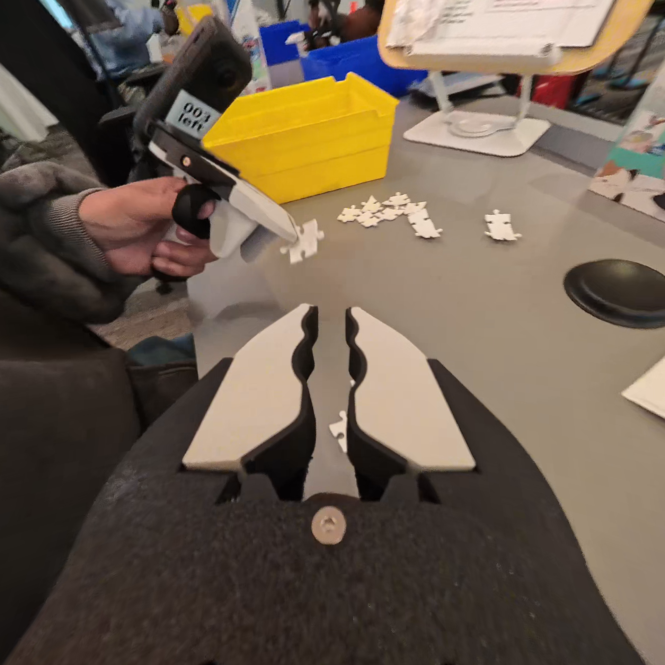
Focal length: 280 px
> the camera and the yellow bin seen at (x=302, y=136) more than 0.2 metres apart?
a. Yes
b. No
a
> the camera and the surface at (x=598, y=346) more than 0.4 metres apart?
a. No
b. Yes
a
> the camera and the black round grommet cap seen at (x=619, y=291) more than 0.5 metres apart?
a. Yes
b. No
b
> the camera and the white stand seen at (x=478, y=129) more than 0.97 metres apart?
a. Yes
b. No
b
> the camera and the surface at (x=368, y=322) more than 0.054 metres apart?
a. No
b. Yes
b
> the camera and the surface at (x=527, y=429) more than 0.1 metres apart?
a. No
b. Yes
b
